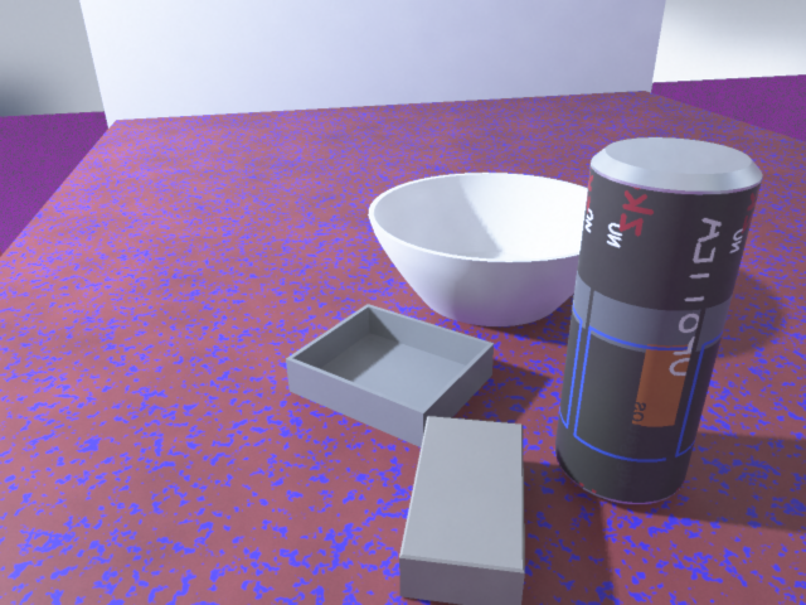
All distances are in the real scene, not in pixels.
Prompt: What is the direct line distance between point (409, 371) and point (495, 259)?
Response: about 14.2cm

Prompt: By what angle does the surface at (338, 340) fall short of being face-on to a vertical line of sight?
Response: about 90°

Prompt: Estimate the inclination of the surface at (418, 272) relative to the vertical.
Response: about 28°

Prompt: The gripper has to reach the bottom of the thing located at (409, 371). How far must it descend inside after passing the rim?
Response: about 1.7cm

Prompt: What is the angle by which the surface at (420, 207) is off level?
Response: about 63°

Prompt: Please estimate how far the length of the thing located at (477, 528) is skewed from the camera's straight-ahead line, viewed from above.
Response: about 9°

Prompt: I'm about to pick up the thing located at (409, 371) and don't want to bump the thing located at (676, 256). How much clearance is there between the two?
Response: about 4.9cm

